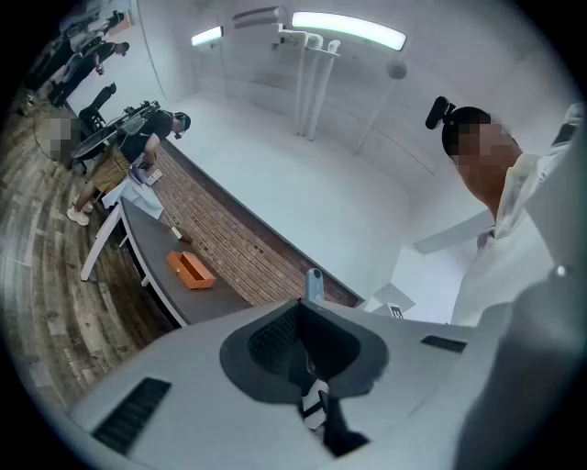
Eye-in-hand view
viewer distance to the spot at (284,155): 159 cm
distance from camera to the spot at (188,222): 129 cm
the spot at (369,175) distance from lens: 167 cm
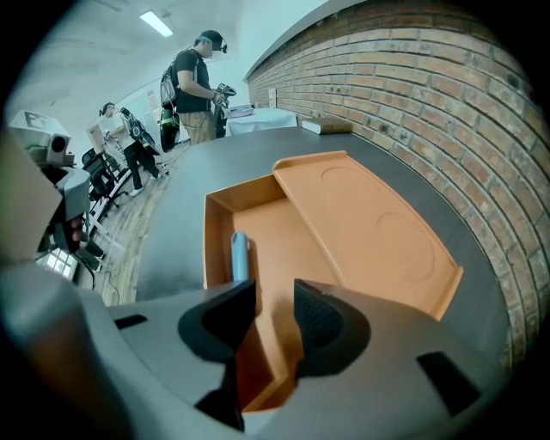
viewer distance to the small light-blue cylinder at pixel (238,256): 14 cm
distance from camera to the orange box at pixel (284,232): 19 cm
the spot at (292,129) distance from lens: 56 cm
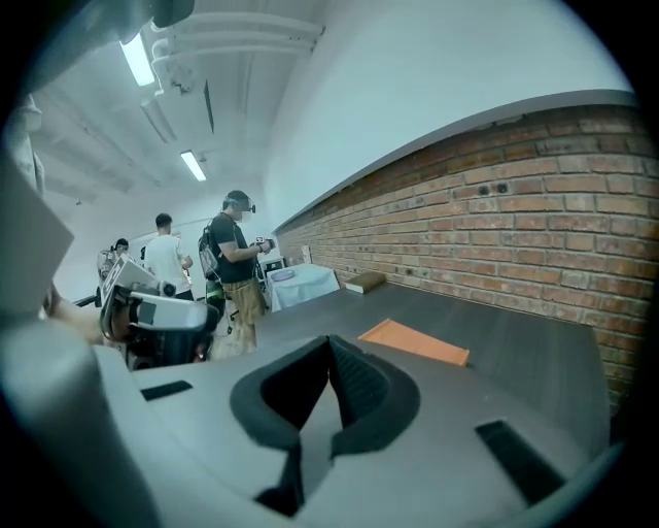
viewer distance to the spot at (407,223): 73 cm
distance from camera to the spot at (461,224): 50 cm
the spot at (200,316) distance from lens: 10 cm
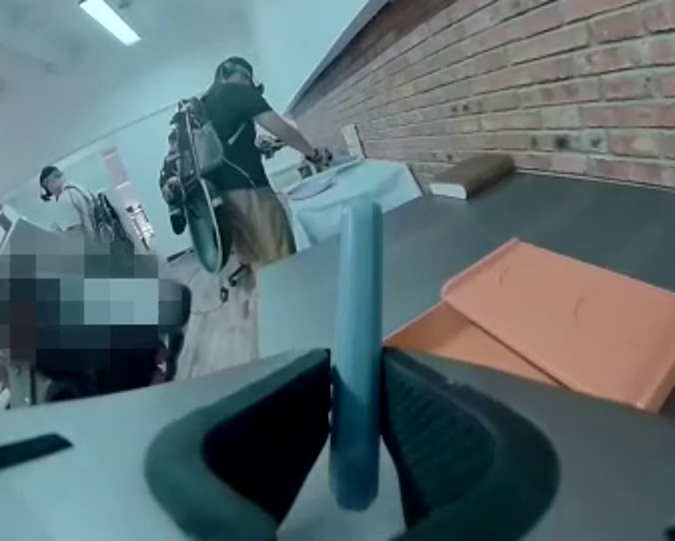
viewer distance to the box at pixel (579,323): 24 cm
distance from camera to the spot at (331,137): 243 cm
the spot at (497,351) distance from lens: 33 cm
